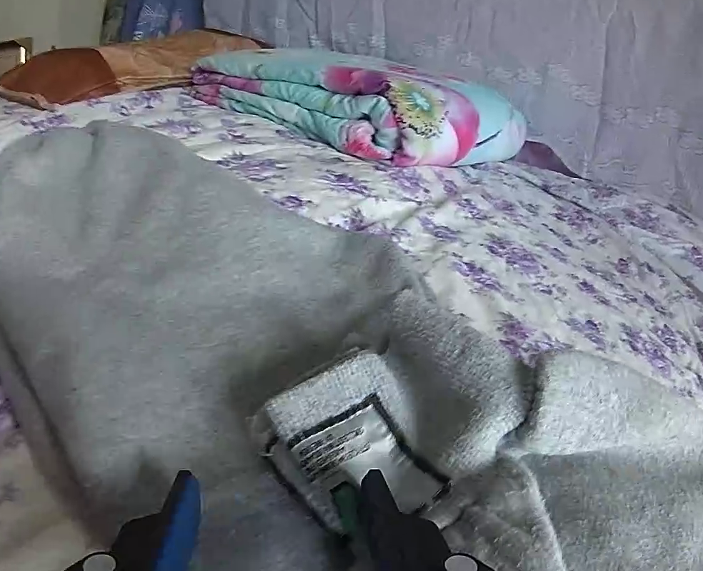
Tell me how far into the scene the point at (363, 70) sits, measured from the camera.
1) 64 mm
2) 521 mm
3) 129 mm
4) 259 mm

2)

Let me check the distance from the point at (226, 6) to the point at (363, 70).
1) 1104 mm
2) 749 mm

2)

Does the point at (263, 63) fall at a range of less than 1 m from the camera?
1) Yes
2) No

1)

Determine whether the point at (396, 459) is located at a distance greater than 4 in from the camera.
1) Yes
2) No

1)

